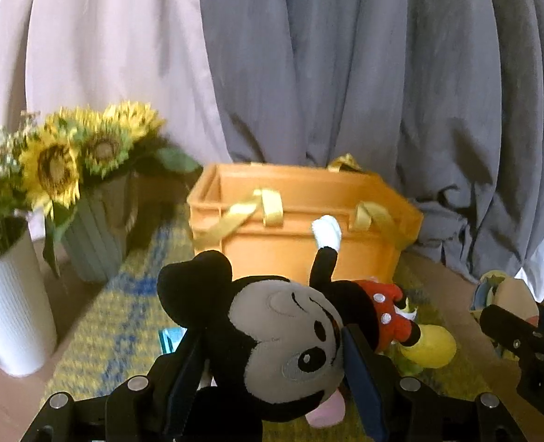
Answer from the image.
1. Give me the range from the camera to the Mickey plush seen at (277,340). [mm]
Approx. 92 mm
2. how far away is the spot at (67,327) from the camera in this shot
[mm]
Approx. 290 mm
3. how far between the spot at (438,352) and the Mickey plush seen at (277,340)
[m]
Approx. 0.112 m
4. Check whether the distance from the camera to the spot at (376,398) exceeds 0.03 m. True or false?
True
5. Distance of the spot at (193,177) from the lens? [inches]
Approx. 19.2 in
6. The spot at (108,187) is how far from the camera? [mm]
Approx. 332 mm
